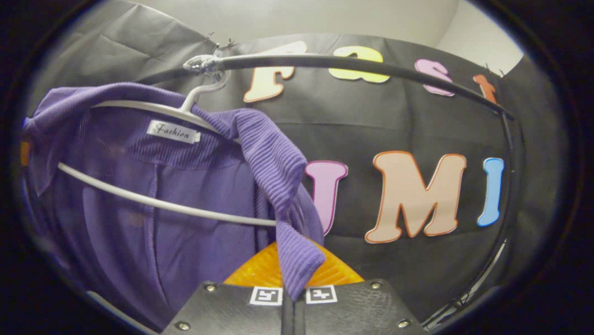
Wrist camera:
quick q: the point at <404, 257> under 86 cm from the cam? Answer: yes
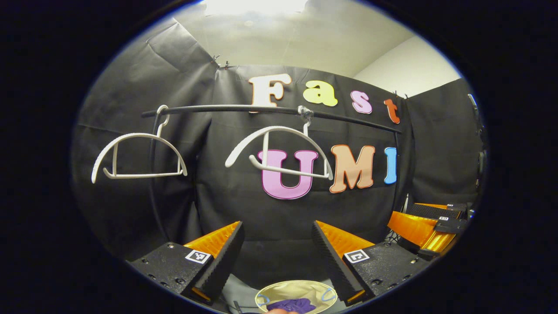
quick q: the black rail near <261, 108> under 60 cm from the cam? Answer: yes
